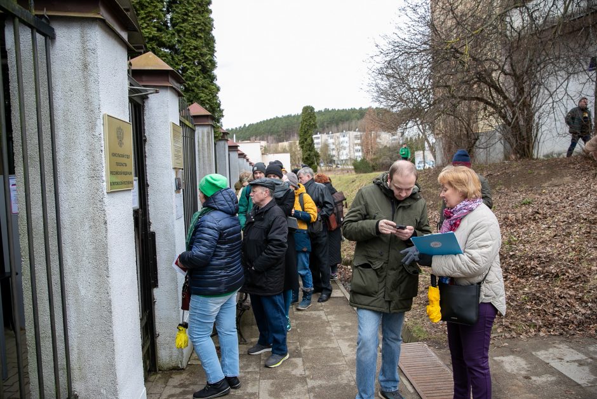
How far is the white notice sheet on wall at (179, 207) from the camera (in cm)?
443.4
